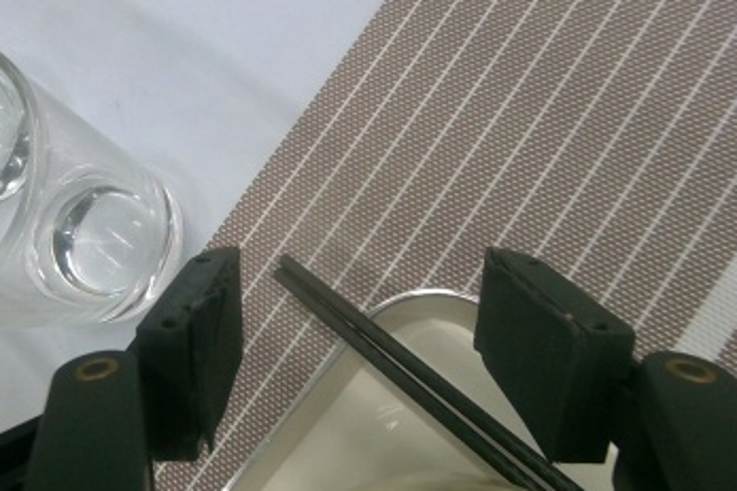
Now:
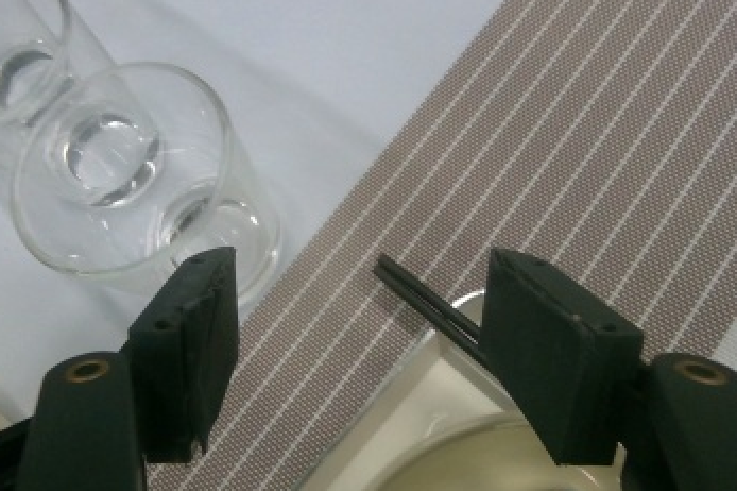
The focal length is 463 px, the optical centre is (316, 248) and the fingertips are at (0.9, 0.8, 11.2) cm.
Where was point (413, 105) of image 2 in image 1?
[333, 60]
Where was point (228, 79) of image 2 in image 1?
[115, 36]
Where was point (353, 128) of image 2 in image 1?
[262, 92]
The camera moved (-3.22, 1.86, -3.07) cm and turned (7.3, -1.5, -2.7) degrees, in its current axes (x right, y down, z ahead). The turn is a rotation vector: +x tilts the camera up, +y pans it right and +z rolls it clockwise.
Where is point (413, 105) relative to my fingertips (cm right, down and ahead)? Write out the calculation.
In image 1: (333, 60)
Lens distortion: small
Corrected for the turn = (333, 60) rotated by (-7.3, 1.5, 2.7) degrees = (351, 127)
Disparity in x = 351 - 413 = -62 px
Pixels from centre = 351 - 316 = 35 px
Depth = (focal length * move right - pixels from centre * move ahead) / disparity = (463 * (-3.22) - 35 * (-3.07)) / (-62) = (-1490.86 - (-107.45)) / (-62) = -1383.41 / (-62) = 22.3 cm
Right of the camera = (x - centre x) * depth / focal length = (413 - 316) * 22.3 / 463 = 4.7 cm
Down from the camera = (y - centre y) * depth / focal length = (105 - 248) * 22.3 / 463 = -6.9 cm
Offset = (right, down, depth) - fingertips = (4.7, -6.9, 22.3) - (0.9, 0.8, 11.2) = (3.8, -7.7, 11.1) cm
Between the fingers? no
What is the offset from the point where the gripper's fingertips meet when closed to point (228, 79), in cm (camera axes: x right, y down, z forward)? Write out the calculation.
In image 1: (115, 36)
Lens distortion: small
Corrected for the turn = (115, 36) rotated by (-7.3, 1.5, 2.7) degrees = (147, 97)
Disparity in x = 147 - 228 = -81 px
Pixels from centre = 147 - 316 = -169 px
Depth = (focal length * move right - pixels from centre * move ahead) / disparity = (463 * (-3.22) - (-169) * (-3.07)) / (-81) = (-1490.86 - 518.83) / (-81) = -2009.69 / (-81) = 24.8 cm
Right of the camera = (x - centre x) * depth / focal length = (228 - 316) * 24.8 / 463 = -4.7 cm
Down from the camera = (y - centre y) * depth / focal length = (79 - 248) * 24.8 / 463 = -9.1 cm
Offset = (right, down, depth) - fingertips = (-4.7, -9.1, 24.8) - (0.9, 0.8, 11.2) = (-5.6, -9.9, 13.6) cm
Between the fingers? no
